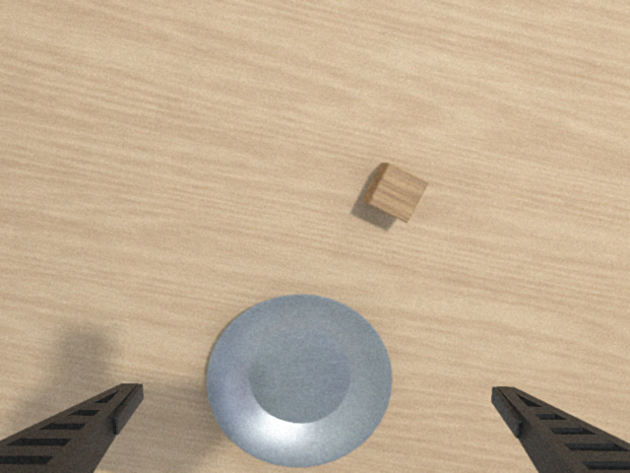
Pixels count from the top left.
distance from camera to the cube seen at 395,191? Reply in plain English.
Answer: Seen from the camera, the cube seen at 395,191 lies at a depth of 37.1 cm.
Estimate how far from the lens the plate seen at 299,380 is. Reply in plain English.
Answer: The z-distance from the camera to the plate seen at 299,380 is 42.8 cm.
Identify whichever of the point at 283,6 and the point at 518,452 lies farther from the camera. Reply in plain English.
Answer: Of the point at 283,6 and the point at 518,452, the camera is farther from the point at 518,452.
